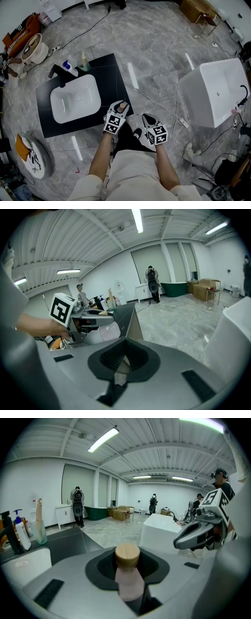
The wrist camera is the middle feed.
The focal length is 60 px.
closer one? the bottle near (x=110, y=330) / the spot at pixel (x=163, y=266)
I'd say the bottle near (x=110, y=330).

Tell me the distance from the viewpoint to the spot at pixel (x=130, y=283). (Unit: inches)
It's about 112.0 inches away.

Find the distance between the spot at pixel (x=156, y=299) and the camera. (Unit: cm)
Looks like 210.9 centimetres.

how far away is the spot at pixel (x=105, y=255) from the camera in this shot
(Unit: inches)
About 91.3 inches from the camera.

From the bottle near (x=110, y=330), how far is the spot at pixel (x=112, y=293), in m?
roughly 3.307 metres

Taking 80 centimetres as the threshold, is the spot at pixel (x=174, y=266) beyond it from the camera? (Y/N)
Y.

